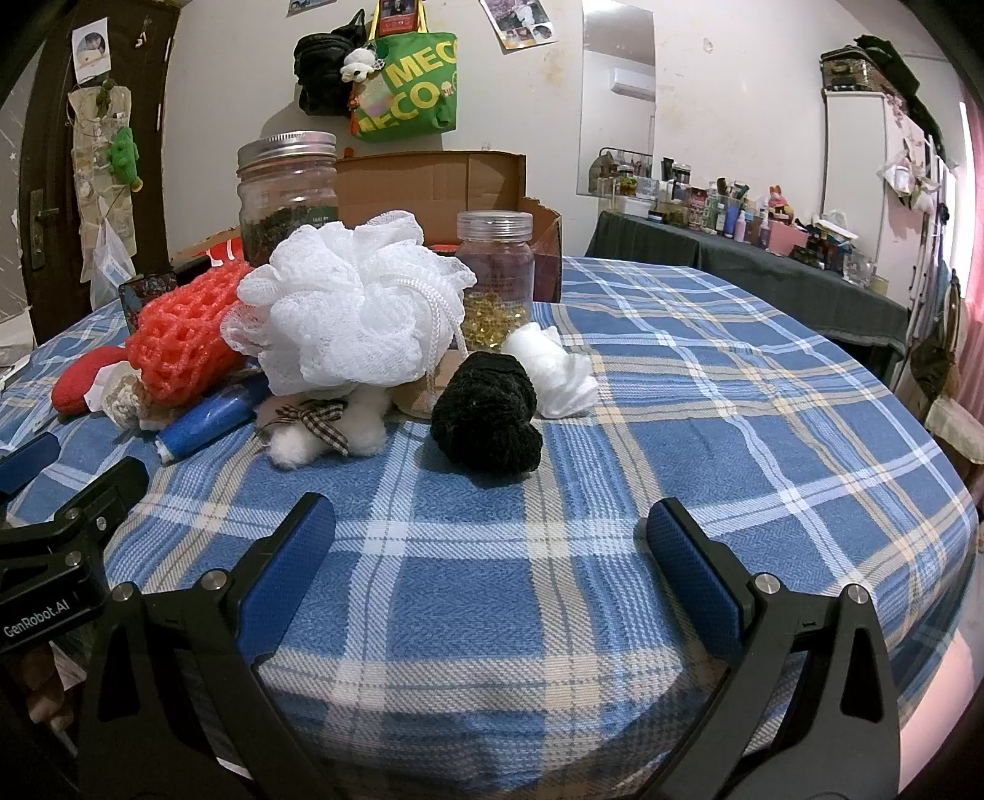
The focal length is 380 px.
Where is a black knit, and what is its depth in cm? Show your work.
Position in the image: (480, 420)
Endpoints: (434, 407), (532, 417)
Size in pixels = sqrt((532 - 434)^2 + (417 - 407)^2) = 99 px
Physical size: about 3.1 cm
Depth = focal length * physical size / size in pixels = 380 * 3.1 / 99 = 11.9 cm
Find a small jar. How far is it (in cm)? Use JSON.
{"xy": [285, 173], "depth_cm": 14.4}
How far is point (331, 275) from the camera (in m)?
0.118
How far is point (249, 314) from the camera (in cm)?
12.1
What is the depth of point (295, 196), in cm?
15.3
